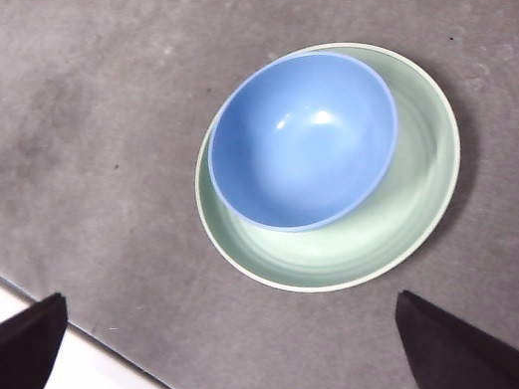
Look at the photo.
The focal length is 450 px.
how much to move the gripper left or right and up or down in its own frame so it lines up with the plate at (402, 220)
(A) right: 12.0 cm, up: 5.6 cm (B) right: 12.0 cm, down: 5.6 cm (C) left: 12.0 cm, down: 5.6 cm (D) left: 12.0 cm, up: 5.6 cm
B
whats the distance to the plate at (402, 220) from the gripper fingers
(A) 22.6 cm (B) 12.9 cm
A
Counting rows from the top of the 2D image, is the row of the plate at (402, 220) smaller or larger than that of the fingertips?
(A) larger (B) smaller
B
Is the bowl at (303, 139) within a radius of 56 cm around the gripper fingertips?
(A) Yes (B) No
A
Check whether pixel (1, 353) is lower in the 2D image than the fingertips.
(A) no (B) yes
B
